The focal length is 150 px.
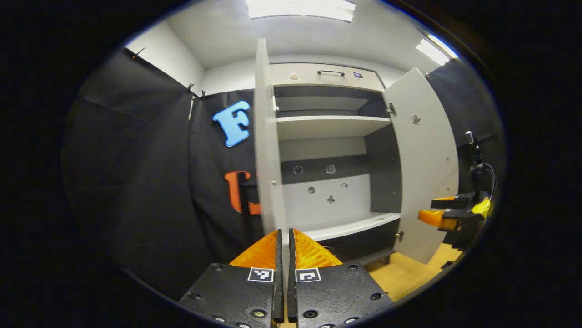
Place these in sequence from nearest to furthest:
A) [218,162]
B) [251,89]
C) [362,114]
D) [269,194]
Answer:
[269,194] → [362,114] → [218,162] → [251,89]

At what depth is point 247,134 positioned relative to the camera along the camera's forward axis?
85.0cm

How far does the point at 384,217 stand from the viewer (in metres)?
0.485

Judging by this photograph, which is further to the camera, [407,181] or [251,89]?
[251,89]

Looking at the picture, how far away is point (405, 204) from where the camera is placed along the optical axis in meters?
0.415

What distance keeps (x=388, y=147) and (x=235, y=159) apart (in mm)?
809

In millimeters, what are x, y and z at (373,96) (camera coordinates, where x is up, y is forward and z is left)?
(348, 493, -368)

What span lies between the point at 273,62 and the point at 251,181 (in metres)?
0.690

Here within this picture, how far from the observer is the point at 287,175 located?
713mm

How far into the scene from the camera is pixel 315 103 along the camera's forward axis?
23.45 inches

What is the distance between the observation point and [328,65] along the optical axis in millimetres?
433

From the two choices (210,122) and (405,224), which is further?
(210,122)

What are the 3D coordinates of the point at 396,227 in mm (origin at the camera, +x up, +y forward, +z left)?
(-299, 448, -458)

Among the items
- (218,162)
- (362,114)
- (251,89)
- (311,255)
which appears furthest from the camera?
(251,89)

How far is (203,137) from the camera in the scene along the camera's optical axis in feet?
2.551

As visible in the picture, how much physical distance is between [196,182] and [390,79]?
211.0 centimetres

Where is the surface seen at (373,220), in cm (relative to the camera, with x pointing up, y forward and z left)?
(-25.5, 49.7, -34.5)

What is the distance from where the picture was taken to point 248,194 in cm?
78.2

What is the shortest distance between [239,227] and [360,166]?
0.786 meters

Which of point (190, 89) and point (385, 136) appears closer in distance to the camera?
point (385, 136)

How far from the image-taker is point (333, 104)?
2.000 feet

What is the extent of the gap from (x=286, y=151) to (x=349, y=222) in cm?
49.7

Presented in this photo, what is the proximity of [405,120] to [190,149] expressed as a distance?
1.075 m
